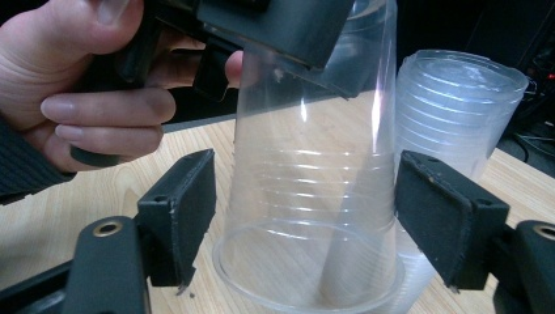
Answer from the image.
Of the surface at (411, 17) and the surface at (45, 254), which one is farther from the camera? surface at (411, 17)
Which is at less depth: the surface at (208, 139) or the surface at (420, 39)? surface at (208, 139)
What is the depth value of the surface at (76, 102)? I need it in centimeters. 13.1
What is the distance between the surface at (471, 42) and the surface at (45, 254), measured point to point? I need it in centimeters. 154.8
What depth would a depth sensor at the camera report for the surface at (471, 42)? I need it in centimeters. 122.6
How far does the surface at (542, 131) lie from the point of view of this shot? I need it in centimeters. 155.9
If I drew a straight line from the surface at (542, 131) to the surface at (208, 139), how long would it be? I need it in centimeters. 195.0
